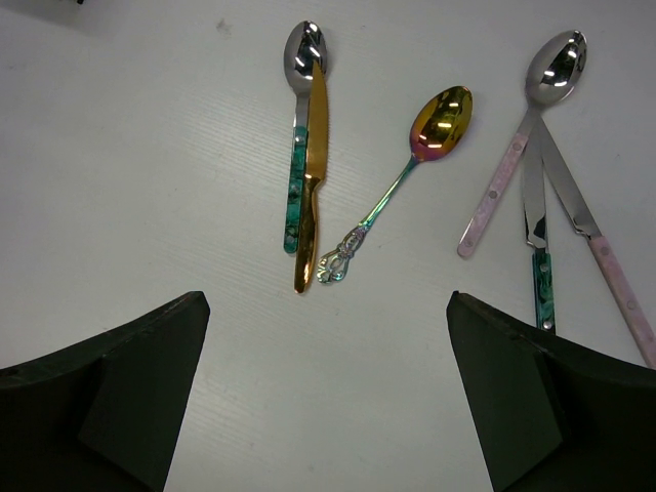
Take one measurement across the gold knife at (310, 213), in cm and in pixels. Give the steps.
Actual size ≈ 19.7 cm
Edges: (305, 289), (322, 75)
Apparent size = √((322 − 305)² + (289 − 75)²) = 215 px
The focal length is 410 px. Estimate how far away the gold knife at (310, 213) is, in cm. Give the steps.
Depth = focal length × actual size ÷ apparent size = 410 × 19.7 ÷ 215 = 37.6 cm
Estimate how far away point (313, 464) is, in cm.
33.4
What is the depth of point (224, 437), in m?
0.347
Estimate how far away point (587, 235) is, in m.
0.328
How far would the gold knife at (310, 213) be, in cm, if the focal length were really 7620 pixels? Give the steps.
Depth = focal length × actual size ÷ apparent size = 7620 × 19.7 ÷ 215 = 698.2 cm
